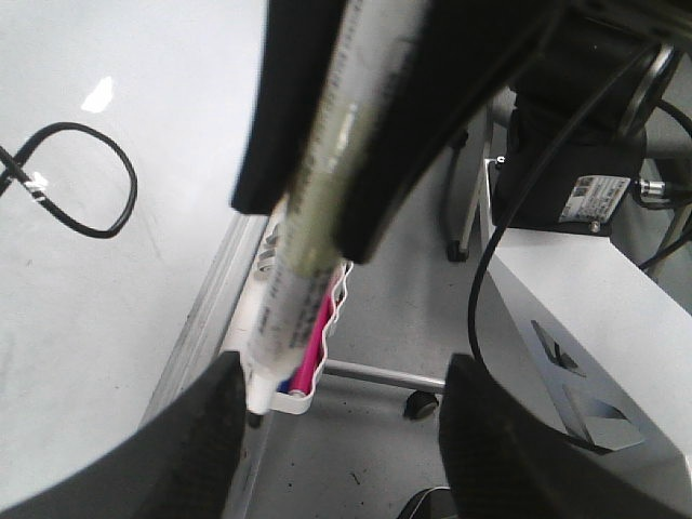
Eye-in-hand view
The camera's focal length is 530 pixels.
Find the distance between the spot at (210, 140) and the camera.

0.299 m

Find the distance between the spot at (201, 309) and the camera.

0.254 m

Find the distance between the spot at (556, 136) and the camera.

0.361 m

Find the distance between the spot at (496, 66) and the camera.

0.100 m

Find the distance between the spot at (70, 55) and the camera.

0.245 m

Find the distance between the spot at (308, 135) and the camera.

0.111 m

